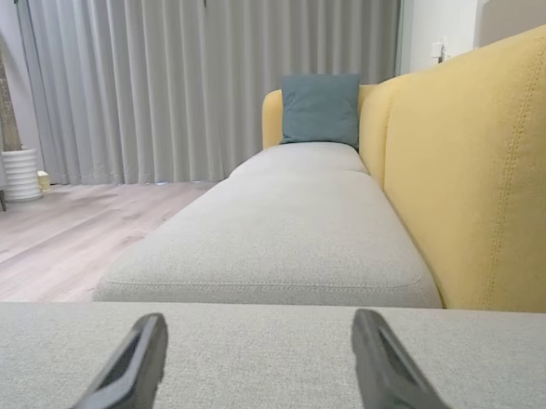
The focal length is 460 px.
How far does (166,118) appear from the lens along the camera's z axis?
3966mm

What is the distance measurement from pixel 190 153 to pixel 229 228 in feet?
10.58

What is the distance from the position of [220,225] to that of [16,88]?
3.63 meters

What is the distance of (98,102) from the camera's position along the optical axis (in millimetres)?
4000

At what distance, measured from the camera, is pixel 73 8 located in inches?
153.19

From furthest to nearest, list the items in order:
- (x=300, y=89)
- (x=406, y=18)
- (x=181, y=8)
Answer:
(x=181, y=8)
(x=406, y=18)
(x=300, y=89)

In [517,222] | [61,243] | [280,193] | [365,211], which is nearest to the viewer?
[517,222]

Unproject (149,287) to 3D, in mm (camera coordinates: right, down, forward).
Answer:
(-193, 128, 695)

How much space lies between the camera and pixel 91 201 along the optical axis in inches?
130.12

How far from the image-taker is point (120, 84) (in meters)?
3.95

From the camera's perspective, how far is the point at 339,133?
284.9 cm

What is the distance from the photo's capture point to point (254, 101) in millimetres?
3889

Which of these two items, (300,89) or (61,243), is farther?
(300,89)

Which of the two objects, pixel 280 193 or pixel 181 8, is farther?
pixel 181 8

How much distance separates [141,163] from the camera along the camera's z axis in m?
4.05

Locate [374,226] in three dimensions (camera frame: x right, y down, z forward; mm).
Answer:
(197, 44, 910)

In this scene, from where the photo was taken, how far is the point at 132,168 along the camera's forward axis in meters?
4.06

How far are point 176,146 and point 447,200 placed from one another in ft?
11.39

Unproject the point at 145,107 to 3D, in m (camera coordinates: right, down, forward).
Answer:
(-1.064, -0.796, 3.972)

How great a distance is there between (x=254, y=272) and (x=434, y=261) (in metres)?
0.31

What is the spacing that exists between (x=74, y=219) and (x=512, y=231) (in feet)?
8.65

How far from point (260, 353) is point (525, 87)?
0.45 metres

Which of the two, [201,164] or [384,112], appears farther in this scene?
[201,164]
